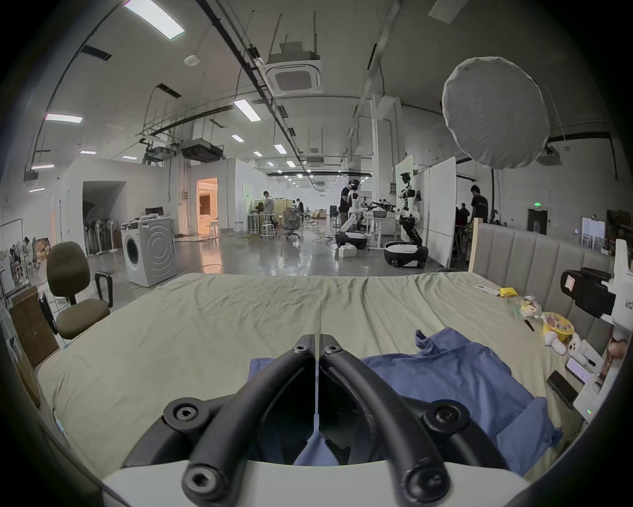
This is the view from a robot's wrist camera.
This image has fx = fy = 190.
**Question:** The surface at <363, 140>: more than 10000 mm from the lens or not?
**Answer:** no

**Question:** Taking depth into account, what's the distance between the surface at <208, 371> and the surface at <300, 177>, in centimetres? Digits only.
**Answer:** 765.8

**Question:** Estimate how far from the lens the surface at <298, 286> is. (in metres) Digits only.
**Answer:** 0.915

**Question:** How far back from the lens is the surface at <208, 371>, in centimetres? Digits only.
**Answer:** 35.0

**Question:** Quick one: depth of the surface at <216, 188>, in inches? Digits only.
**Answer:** 260.0

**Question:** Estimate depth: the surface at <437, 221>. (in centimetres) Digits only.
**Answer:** 283.4

